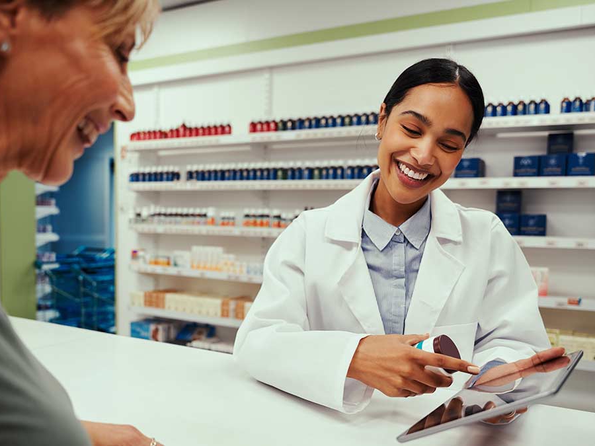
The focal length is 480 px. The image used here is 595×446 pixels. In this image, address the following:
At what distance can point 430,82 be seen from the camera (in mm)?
1415

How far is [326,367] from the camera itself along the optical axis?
3.61 feet

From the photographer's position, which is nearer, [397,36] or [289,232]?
[289,232]

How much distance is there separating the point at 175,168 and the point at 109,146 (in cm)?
476

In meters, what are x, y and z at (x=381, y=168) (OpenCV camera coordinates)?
(0.27, -0.18, 1.57)

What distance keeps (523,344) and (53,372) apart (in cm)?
127

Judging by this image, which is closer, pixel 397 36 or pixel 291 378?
pixel 291 378

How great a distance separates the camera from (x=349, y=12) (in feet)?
13.7

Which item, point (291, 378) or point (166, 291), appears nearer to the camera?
point (291, 378)

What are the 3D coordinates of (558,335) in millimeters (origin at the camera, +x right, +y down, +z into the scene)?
(1686, 731, 3161)

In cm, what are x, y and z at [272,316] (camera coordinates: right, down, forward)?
(-7, 26, 137)

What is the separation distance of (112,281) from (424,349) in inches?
226

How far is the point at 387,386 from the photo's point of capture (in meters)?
1.02

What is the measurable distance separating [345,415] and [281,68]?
389cm

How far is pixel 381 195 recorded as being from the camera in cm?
166

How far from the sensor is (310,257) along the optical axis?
59.4 inches

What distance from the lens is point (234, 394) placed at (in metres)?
1.16

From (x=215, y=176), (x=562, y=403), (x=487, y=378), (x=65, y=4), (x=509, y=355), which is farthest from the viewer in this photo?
(x=215, y=176)

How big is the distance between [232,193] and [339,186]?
1309 millimetres

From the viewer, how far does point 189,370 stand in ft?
4.29

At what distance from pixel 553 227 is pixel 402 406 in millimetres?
2833

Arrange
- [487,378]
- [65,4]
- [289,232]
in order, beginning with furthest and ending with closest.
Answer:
[289,232], [487,378], [65,4]

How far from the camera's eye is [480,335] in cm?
150
